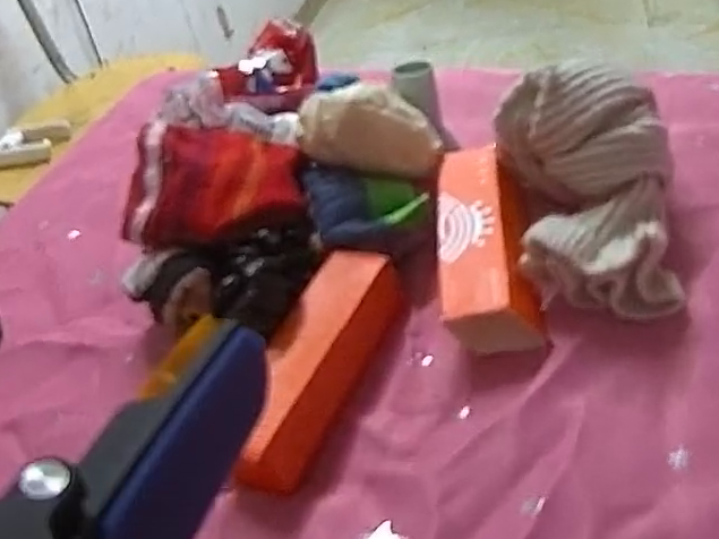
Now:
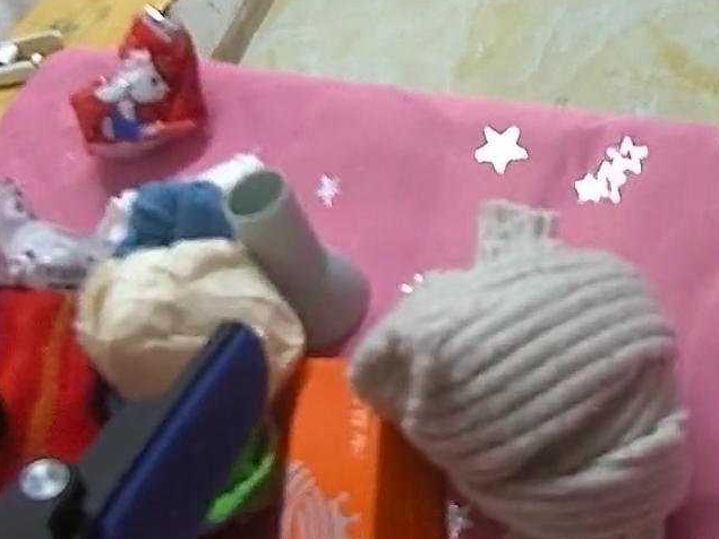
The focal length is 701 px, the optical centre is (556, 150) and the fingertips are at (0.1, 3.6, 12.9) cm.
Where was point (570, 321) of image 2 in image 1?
[602, 77]
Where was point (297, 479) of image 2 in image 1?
[446, 202]
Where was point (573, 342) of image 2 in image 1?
[604, 84]
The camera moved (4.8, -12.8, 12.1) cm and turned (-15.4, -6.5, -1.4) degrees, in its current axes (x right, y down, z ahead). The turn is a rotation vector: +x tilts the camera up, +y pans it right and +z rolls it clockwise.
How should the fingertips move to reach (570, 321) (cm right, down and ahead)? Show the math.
Match in image 1: (602, 77)
Lens distortion: small
Without the rotation = (602, 77) rotated by (15.4, 6.5, 1.4) degrees = (694, -124)
Disparity in y = -124 − 321 = -445 px
Pixels from centre = -124 − 150 = -274 px
Depth = (focal length × move down − pixels from centre × move ahead) / disparity = (701 × (-12.8) − (-274) × 12.1) / (-445) = (-8972.8 − (-3315.4)) / (-445) = -5657.4 / (-445) = 12.7 cm
Right of the camera = (x − centre x) × depth / focal length = (570 − 556) × 12.7 / 701 = 0.3 cm
Down from the camera = (y − centre y) × depth / focal length = (321 − 150) × 12.7 / 701 = 3.1 cm
From the fingertips = (right, down, depth) − fingertips = (0.3, 3.1, 12.7) − (0.1, 3.6, 12.9) = (0.2, -0.5, -0.2) cm
Between the fingers? yes
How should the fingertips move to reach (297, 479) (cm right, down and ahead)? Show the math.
Match in image 1: (446, 202)
Lens distortion: too large to triangulate
Estimated depth ≈ 14.1 cm
Right of the camera ≈ -6.0 cm
Down from the camera ≈ 7.6 cm
From the fingertips = (right, down, depth) − fingertips = (-6.0, 7.6, 14.1) − (0.1, 3.6, 12.9) = (-6.1, 4.0, 1.2) cm
Between the fingers? no
